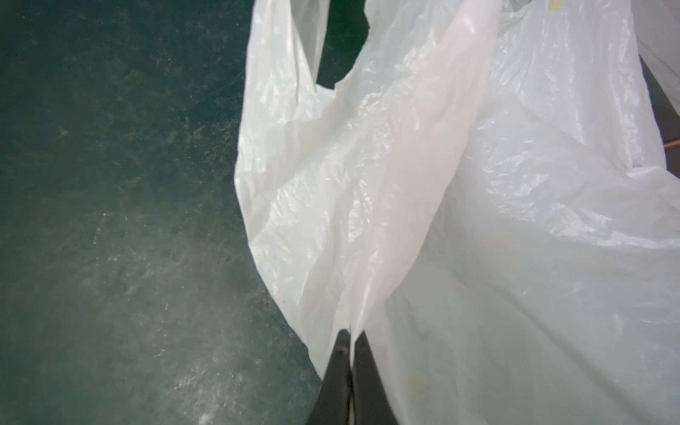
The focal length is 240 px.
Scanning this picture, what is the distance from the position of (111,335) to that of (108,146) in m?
0.110

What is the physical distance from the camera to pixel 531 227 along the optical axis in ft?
0.582

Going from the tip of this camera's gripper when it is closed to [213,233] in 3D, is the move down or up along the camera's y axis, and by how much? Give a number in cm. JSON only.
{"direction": "up", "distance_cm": 3.5}

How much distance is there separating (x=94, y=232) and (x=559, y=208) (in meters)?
0.314

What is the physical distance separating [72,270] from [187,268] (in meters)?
0.060

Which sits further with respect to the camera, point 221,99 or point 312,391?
point 221,99

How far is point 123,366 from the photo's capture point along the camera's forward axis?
0.138m

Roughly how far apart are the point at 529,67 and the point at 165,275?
0.296 m

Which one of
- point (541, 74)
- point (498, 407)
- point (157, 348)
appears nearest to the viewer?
point (157, 348)

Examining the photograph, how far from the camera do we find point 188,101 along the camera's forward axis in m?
0.173

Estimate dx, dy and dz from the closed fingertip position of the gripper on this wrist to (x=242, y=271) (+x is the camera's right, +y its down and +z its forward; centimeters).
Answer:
(-7.2, -1.1, 6.6)

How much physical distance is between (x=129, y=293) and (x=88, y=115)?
112 mm

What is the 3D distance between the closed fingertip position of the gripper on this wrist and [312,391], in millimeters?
93

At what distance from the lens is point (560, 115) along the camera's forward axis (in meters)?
0.183

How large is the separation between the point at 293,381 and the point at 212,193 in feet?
0.427

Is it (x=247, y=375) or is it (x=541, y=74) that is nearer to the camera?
(x=247, y=375)

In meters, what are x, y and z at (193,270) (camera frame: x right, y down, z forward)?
(-0.100, 0.038, 0.155)

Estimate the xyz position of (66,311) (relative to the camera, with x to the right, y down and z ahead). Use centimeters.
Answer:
(-16.1, 5.5, 13.6)

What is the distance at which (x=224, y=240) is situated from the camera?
0.531 ft

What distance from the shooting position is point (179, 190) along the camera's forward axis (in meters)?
0.161

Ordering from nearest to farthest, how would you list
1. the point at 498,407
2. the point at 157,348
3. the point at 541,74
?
the point at 157,348
the point at 498,407
the point at 541,74

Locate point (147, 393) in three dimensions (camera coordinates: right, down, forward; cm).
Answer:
(-11.7, 10.0, 13.8)

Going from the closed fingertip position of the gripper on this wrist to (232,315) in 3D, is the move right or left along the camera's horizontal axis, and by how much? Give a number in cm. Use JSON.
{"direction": "left", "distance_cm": 7.6}

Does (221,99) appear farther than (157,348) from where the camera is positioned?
Yes

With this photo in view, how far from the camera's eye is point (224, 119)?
17.7 cm

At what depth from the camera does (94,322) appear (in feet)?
0.454

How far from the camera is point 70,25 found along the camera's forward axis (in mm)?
164
